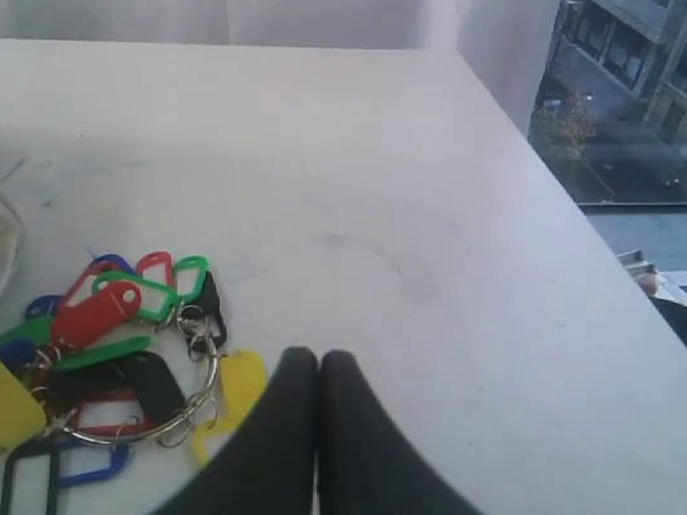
1. Can you tell how far the point at (671,184) is from the camera?
a) 168.7 inches b) 80.8 inches
b
2. Tell me how far into the scene the point at (321,336) sits, measured from the camera.
a) 13.8 inches b) 21.5 inches
a
3. I'm trying to figure out if the point at (90,302) or the point at (439,61) is closer to the camera. Which?
a) the point at (90,302) b) the point at (439,61)
a
4. For this image, is the camera closer to the point at (497,419) or not, when compared with the point at (450,53)?
a) No b) Yes
b
5. Give the 3D distance separating the point at (497,419) and the point at (439,61).
a) 19.5 inches b) 9.8 inches
a
